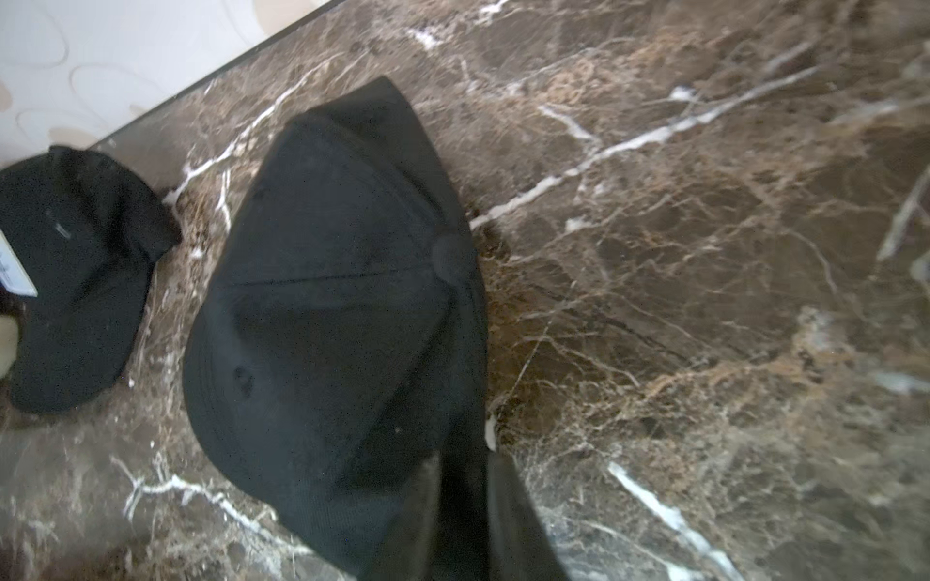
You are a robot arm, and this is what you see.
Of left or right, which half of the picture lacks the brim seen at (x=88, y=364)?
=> Right
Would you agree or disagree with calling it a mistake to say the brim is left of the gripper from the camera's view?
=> Disagree
